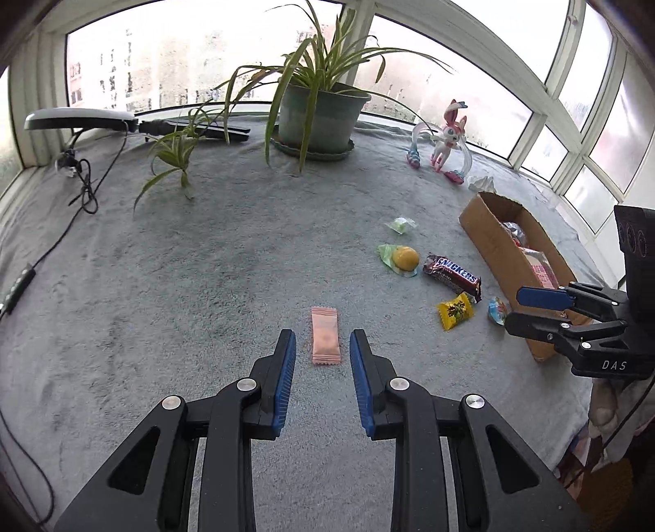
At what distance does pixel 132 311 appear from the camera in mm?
168

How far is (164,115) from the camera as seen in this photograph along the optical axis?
15.21 inches

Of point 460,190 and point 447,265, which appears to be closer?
point 447,265

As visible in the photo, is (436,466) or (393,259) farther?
(393,259)

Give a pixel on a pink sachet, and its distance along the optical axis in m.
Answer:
(324,341), 0.191 m

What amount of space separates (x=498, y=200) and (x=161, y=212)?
1.638 feet

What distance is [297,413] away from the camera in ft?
0.511

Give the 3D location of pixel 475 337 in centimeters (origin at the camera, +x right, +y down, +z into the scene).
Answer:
(16.4, 7.0, 22.7)

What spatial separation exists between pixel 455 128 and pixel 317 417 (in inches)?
21.22

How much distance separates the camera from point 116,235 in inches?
8.16

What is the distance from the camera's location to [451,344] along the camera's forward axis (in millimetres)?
216

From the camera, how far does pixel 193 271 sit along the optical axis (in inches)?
8.14

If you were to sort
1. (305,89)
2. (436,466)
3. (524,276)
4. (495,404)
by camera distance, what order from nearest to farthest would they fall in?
1. (436,466)
2. (495,404)
3. (524,276)
4. (305,89)

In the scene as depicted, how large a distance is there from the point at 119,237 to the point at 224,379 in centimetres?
19.7

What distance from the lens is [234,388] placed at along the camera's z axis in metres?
0.074

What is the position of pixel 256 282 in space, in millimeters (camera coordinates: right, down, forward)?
(-58, 9, 216)

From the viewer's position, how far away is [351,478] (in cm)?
13.0

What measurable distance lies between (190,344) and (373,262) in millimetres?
191
